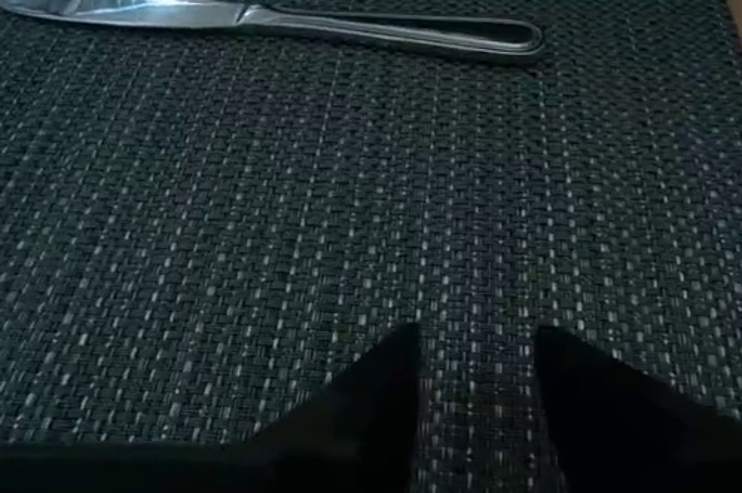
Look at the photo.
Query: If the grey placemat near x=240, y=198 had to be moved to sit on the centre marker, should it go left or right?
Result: right
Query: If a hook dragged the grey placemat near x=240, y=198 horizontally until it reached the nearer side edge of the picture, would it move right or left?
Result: left
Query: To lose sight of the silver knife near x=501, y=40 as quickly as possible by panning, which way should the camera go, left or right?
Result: left
